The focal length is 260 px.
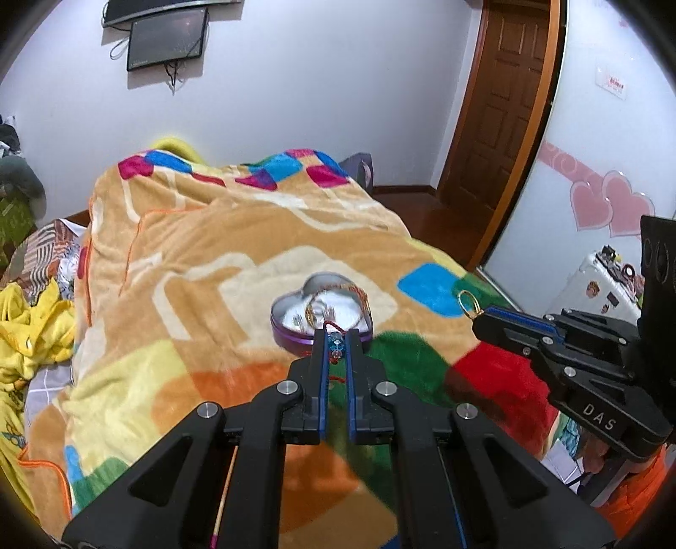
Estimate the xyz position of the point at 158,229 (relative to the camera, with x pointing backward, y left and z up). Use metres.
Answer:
(-0.412, 0.352, 0.084)

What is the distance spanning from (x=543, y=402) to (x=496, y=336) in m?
0.199

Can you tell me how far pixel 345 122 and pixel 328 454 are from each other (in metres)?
1.717

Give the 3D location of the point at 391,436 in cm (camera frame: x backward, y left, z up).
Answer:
(-6.6, -1.6, -4.9)

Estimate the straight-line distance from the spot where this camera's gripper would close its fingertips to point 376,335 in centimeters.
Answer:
14.4

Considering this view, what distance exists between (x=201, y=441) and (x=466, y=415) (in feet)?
0.247

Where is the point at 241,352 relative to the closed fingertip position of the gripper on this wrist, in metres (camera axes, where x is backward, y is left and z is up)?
(-0.095, 0.092, -0.041)

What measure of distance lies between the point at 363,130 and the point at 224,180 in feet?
4.125

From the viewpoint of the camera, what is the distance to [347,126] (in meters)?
1.499

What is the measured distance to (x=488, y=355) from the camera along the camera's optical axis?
0.247m

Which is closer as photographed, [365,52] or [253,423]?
[253,423]

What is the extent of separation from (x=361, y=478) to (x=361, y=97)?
5.863ft

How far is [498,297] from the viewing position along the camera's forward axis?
36.0 cm

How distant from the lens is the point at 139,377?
0.163 m

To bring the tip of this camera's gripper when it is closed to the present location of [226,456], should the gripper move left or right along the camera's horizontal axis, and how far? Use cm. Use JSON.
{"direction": "left", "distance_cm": 3.2}

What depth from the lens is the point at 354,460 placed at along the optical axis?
0.160 metres

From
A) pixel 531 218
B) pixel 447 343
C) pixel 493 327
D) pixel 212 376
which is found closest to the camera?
pixel 493 327

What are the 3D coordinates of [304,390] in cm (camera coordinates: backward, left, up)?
(-8.1, 1.2, -4.0)

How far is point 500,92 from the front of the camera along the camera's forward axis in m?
1.277

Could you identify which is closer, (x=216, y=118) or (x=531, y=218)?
(x=531, y=218)

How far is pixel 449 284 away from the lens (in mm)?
352

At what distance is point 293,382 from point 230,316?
20.7 centimetres

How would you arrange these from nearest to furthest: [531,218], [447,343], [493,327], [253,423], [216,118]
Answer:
[253,423] < [493,327] < [447,343] < [531,218] < [216,118]

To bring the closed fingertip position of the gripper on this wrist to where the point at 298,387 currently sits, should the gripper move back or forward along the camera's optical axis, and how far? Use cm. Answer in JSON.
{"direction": "back", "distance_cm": 5.1}

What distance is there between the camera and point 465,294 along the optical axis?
0.336 meters

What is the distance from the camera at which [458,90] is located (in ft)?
5.210

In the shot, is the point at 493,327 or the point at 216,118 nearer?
the point at 493,327
